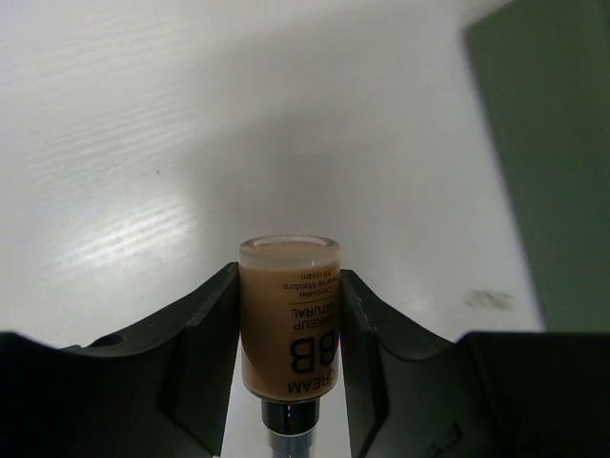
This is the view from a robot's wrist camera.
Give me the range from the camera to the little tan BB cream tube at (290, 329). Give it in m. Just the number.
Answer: 0.122
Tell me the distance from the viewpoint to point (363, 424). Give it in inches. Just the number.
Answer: 3.5
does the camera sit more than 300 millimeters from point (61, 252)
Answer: nope
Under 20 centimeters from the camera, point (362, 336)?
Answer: yep
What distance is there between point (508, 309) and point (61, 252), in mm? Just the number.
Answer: 252
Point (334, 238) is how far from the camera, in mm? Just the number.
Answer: 201
